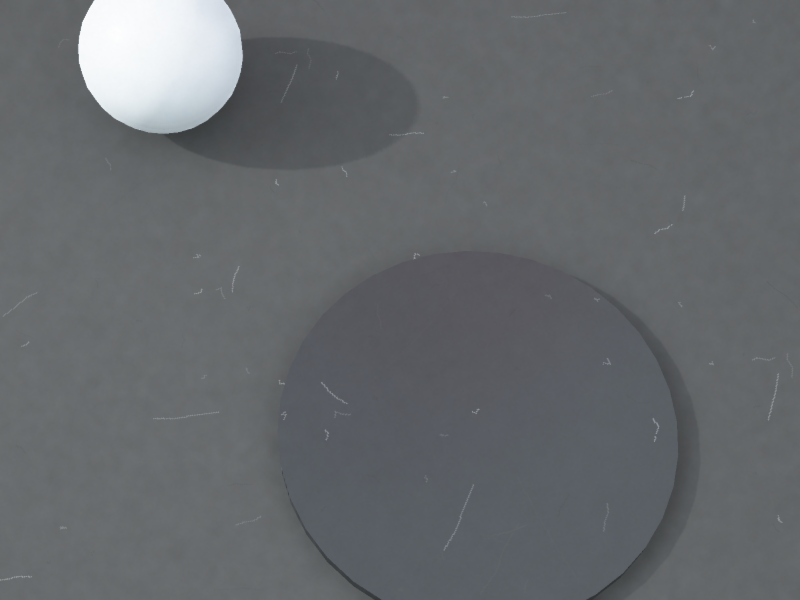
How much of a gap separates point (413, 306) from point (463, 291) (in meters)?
0.014

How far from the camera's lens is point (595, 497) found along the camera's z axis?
35.3 centimetres

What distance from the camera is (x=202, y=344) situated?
372 millimetres

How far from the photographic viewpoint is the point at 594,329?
0.373 meters

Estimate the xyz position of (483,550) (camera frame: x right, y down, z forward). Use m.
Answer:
(0.020, 0.059, 0.346)

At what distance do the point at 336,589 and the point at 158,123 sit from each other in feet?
0.420

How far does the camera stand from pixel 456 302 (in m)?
0.375

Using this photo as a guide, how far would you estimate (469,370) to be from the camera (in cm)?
36.7

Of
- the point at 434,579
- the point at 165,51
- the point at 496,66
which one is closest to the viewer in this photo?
the point at 434,579

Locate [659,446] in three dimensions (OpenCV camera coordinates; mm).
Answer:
(64, 36, 359)

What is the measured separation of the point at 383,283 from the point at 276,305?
0.093 feet

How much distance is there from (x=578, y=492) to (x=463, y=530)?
3.0 centimetres

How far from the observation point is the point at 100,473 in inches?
14.00

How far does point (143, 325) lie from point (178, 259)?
21 mm

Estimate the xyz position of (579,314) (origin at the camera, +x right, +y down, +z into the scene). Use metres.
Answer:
(0.046, 0.004, 0.375)

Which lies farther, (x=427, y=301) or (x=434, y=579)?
(x=427, y=301)

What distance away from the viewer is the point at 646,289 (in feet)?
1.257

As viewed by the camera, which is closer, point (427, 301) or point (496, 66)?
point (427, 301)

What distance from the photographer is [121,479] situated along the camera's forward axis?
0.355 m

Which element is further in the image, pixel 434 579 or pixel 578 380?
pixel 578 380

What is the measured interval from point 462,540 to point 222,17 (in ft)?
0.480

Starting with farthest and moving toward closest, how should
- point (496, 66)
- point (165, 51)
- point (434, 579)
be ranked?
point (496, 66) → point (165, 51) → point (434, 579)

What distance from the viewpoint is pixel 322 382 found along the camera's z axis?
0.364 m
